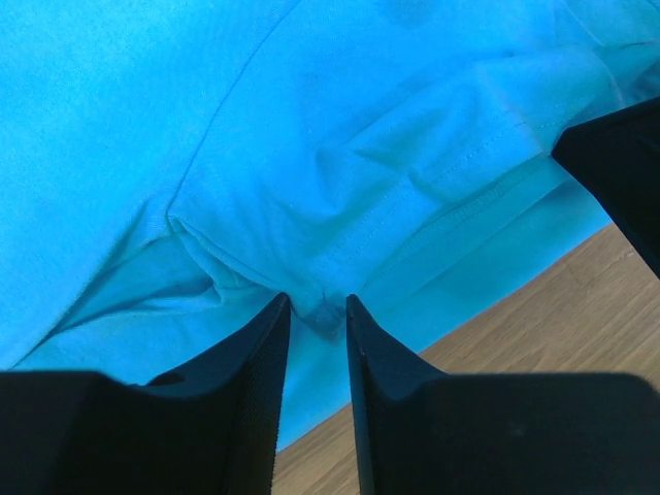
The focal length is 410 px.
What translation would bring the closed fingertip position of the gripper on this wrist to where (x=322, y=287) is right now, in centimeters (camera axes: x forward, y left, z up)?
(0.7, -0.2, 0.5)

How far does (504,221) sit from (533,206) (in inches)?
0.66

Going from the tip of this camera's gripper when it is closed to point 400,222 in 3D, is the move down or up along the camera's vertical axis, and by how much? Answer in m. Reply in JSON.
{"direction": "up", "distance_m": 0.031}

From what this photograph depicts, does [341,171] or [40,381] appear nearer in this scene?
[40,381]

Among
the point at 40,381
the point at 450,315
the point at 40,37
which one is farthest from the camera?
the point at 450,315

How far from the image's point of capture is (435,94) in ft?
0.482

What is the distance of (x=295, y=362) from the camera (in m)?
0.170

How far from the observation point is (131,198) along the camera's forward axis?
5.45 inches

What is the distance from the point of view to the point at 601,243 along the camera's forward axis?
207 millimetres

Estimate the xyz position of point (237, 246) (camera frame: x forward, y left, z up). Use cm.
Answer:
(14.1, 3.3, 0.2)

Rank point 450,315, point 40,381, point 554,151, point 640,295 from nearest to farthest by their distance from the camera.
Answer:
1. point 40,381
2. point 554,151
3. point 450,315
4. point 640,295

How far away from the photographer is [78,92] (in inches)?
5.26

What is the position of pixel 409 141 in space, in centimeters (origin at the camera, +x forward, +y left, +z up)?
(15.1, -2.9, 4.1)

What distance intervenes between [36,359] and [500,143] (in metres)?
0.191

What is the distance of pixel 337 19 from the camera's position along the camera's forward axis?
5.72 inches

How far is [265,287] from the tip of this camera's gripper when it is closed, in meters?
0.020

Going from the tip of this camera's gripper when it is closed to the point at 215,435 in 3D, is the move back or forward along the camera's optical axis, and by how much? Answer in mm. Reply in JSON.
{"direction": "back", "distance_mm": 91}

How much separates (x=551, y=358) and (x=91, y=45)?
24.8 centimetres

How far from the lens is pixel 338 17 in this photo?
0.145m

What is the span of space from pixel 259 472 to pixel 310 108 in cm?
11.8

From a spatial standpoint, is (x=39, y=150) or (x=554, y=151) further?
(x=554, y=151)

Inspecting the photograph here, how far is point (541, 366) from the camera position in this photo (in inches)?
8.44

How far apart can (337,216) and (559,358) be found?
156 mm

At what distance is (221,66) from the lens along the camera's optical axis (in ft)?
0.454

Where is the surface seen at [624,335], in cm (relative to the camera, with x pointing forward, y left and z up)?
(22.4, -16.4, -4.7)

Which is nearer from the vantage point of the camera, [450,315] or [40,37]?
[40,37]
